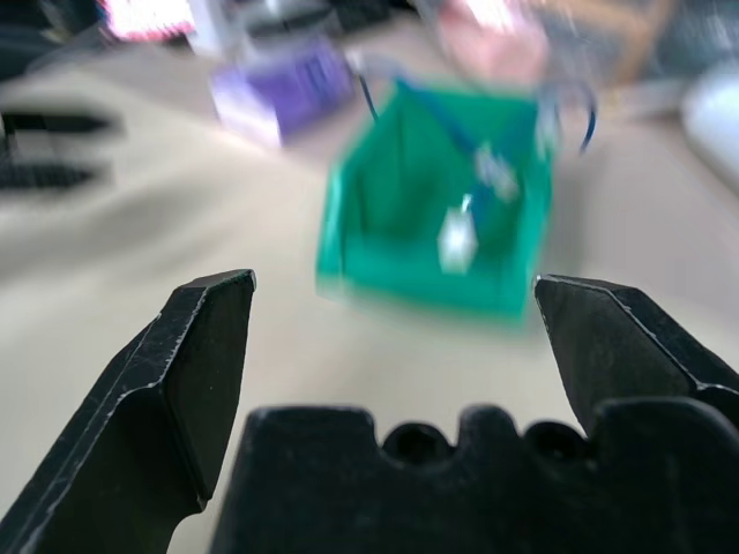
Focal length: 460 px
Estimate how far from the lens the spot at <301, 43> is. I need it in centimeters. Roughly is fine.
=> 44 centimeters.
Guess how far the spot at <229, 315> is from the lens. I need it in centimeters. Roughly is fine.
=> 8 centimeters.
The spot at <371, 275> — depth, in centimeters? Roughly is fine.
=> 26 centimeters.
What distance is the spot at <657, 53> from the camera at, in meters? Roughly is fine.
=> 0.38 meters.
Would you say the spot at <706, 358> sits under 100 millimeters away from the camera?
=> Yes.
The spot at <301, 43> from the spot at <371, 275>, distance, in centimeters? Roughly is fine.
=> 29 centimeters.
